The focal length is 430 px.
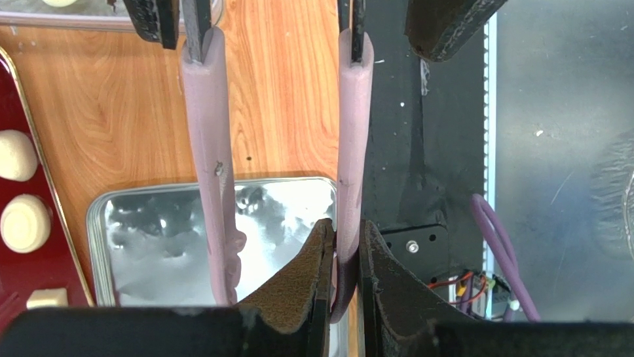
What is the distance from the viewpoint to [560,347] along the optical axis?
3.0 centimetres

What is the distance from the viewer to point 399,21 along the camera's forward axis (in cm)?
31.8

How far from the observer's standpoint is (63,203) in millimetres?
309

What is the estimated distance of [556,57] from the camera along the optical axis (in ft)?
1.139

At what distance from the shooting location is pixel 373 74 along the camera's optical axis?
1.068 ft

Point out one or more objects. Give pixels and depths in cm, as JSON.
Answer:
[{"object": "red tray", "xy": [12, 269], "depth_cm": 31.0}, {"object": "chocolate", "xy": [8, 153], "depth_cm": 27.9}]

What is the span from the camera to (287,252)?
13.58 inches

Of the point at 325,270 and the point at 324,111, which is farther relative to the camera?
the point at 324,111

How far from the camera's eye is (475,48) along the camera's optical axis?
333 mm

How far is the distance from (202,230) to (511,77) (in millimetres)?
278

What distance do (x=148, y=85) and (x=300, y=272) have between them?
249mm

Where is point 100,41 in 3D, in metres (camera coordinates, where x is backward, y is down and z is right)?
(-0.291, -0.090, -0.142)

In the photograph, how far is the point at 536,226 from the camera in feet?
1.251

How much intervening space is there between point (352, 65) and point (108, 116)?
0.267m

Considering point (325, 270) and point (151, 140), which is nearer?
point (325, 270)

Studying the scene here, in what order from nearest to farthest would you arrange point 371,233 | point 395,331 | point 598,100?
point 395,331 → point 371,233 → point 598,100

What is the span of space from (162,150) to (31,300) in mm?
134

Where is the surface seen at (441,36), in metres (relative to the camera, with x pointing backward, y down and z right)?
(-0.081, -0.028, 0.024)
